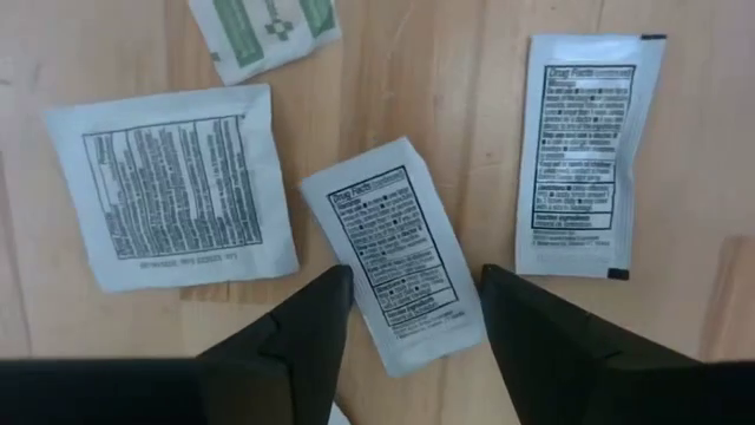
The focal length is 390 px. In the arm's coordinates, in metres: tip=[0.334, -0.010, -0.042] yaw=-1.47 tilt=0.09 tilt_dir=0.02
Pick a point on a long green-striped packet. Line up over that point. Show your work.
Long green-striped packet: at (263, 33)
Spot straight below the gripper: (415, 279)
Error right in the picture ≈ -0.037 m
Error up in the picture ≈ 0.063 m
Picture right, in the arm's axes = (cos(yaw), sin(yaw)) = (cos(-1.47), sin(-1.47)) = (0.101, -0.995)
Picture up, in the arm's axes = (-sin(yaw), cos(yaw)) = (0.995, 0.101)
Move = error right * picture right + error up * picture up = -0.037 * (0.101, -0.995) + 0.063 * (0.995, 0.101) = (0.059, 0.043) m
Target = tip + move = (0.334, -0.010) + (0.059, 0.043) = (0.393, 0.033) m
Length of the move = sqrt(0.059^2 + 0.043^2) = 0.073 m
Lined up already (within 0.02 m)? 0.073 >= 0.02, so no
